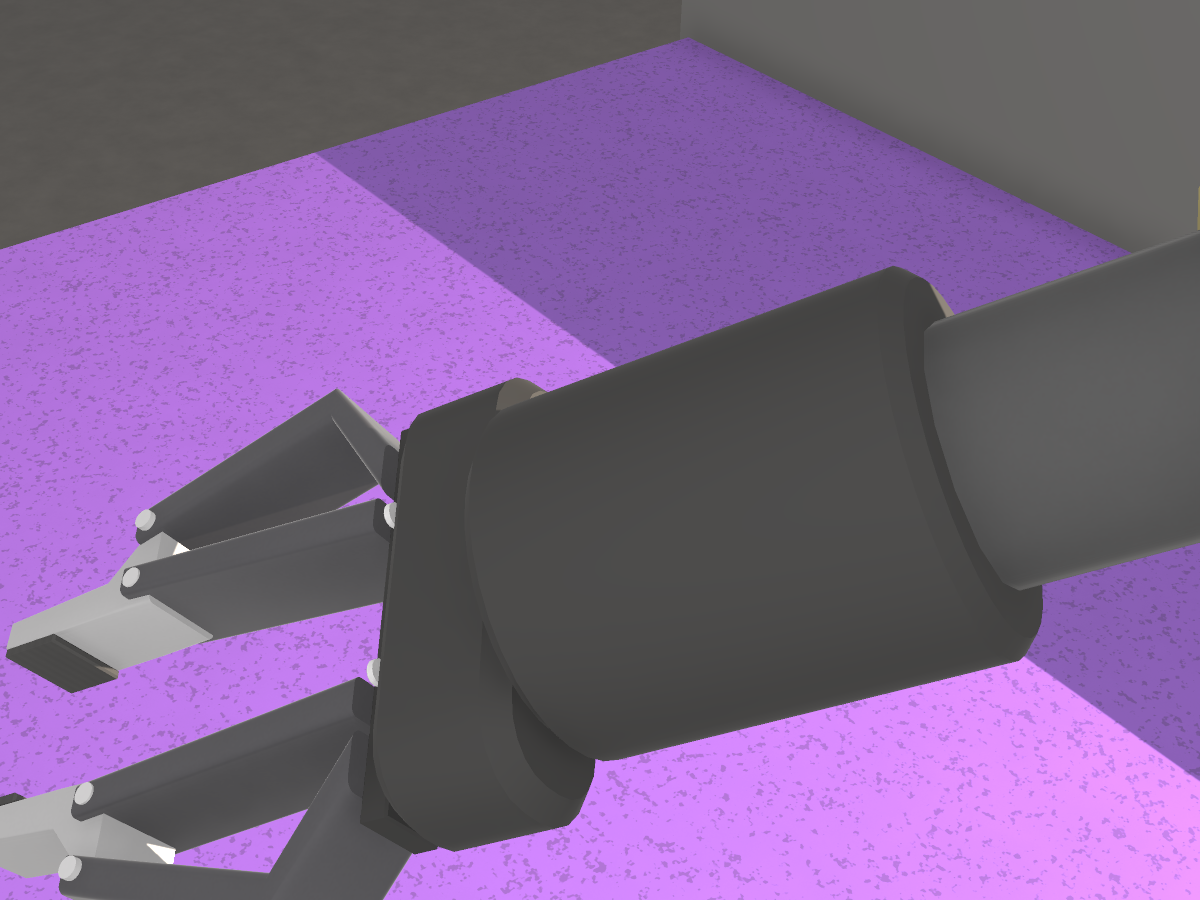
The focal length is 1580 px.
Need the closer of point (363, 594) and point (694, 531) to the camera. Point (694, 531)
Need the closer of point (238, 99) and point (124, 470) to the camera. Point (124, 470)
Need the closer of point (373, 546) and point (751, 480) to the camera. Point (751, 480)
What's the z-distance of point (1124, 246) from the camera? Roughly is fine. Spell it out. One hundred eighteen centimetres
